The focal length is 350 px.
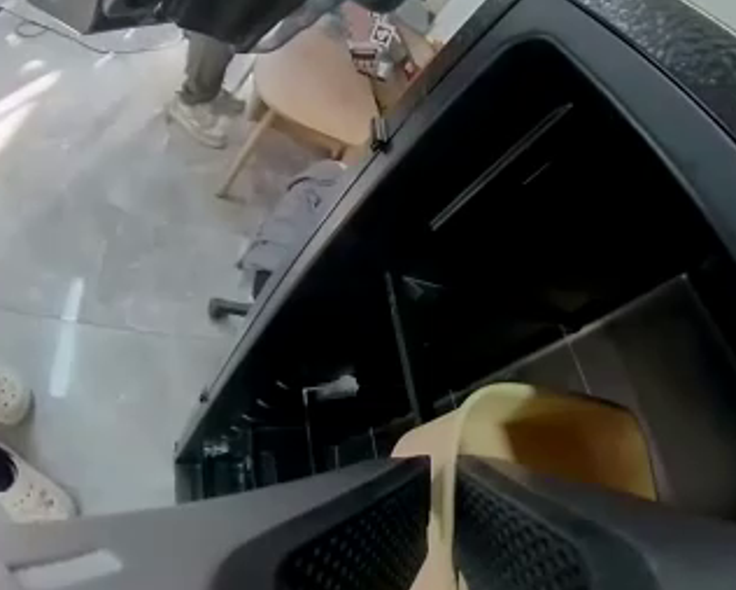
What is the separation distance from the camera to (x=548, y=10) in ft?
0.274

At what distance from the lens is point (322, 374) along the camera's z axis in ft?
1.099

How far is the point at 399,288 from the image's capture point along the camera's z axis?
19.6 cm

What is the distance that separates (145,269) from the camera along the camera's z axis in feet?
3.197

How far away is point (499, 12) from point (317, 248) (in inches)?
5.18

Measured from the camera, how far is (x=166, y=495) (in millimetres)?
723

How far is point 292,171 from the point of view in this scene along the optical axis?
1.407m

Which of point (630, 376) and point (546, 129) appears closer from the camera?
point (546, 129)

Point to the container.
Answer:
(564,439)

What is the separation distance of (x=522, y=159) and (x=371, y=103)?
1304mm

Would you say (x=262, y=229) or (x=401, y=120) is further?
(x=262, y=229)

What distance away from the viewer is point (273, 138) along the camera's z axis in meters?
1.451

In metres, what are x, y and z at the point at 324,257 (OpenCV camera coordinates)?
(-0.022, -0.019, 0.183)

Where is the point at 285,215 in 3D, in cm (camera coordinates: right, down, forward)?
(-17.2, -16.1, 72.9)

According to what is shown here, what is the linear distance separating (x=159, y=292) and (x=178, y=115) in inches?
28.89

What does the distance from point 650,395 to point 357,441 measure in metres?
0.508

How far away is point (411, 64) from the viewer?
152.6cm

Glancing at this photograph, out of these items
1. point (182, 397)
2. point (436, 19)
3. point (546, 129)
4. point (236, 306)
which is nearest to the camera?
point (546, 129)
